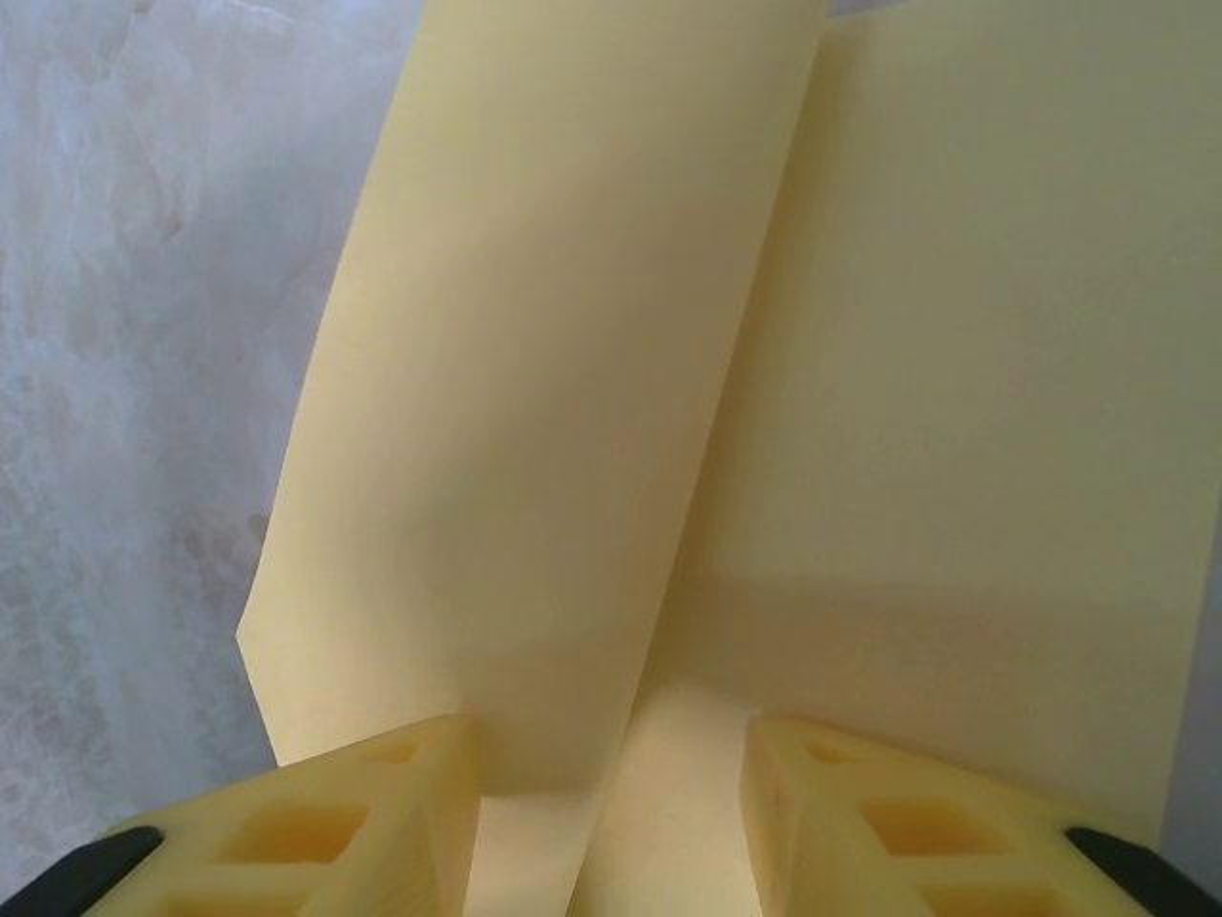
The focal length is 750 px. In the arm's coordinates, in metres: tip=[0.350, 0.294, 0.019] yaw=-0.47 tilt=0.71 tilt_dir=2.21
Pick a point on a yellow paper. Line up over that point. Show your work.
Yellow paper: pixel (524, 348)
Going straight down, the gripper lands at: (653, 725)
Gap right in the image ≈ -0.015 m
Gap up in the image ≈ 0.050 m
Image right, in the arm's axes = (cos(yaw), sin(yaw)) = (cos(-0.47), sin(-0.47)) = (0.892, -0.453)
Image up, in the arm's axes = (-sin(yaw), cos(yaw)) = (0.453, 0.892)
Move = gap right × image right + gap up × image up = -0.015 × (0.892, -0.453) + 0.050 × (0.453, 0.892) = (0.009, 0.051) m
Target = tip + move = (0.350, 0.294) + (0.009, 0.051) = (0.359, 0.345) m
Distance to move = √(0.009² + 0.051²) = 0.052 m
Lined up before moving (within 0.02 m)? 0.052 ≥ 0.02, so no
